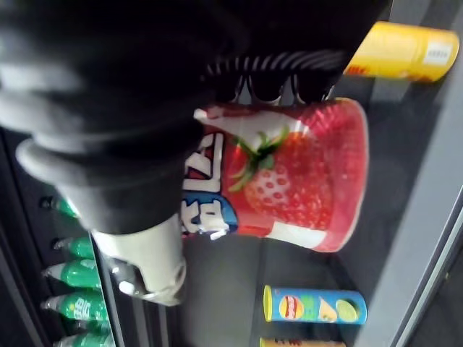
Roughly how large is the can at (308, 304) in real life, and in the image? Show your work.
Physical size: about 18.1 cm
Endpoints: (264, 303), (365, 306)
Size in pixels = sqrt((365 - 264)^2 + (306 - 303)^2) = 101 px
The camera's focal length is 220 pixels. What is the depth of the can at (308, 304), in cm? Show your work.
Depth = focal length * physical size / size in pixels = 220 * 18.1 / 101 = 39.4 cm
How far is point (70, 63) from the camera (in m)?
0.039
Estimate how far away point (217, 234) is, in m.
0.099
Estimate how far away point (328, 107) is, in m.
0.087
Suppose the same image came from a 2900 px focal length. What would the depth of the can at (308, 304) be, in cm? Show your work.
Depth = focal length * physical size / size in pixels = 2900 * 18.1 / 101 = 519.7 cm
